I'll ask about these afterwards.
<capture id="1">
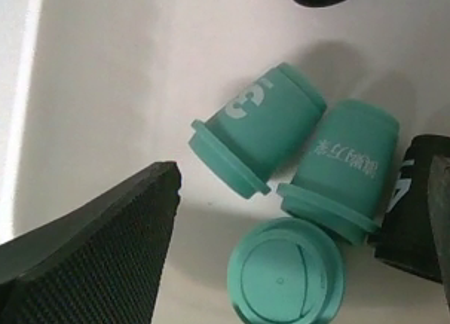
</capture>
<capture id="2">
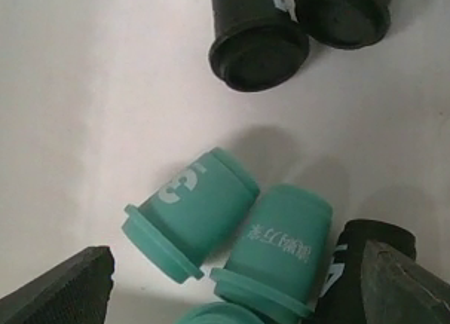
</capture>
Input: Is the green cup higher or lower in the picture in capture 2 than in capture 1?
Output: Lower
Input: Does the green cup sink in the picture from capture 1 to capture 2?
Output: Yes
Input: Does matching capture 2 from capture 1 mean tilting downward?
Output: No
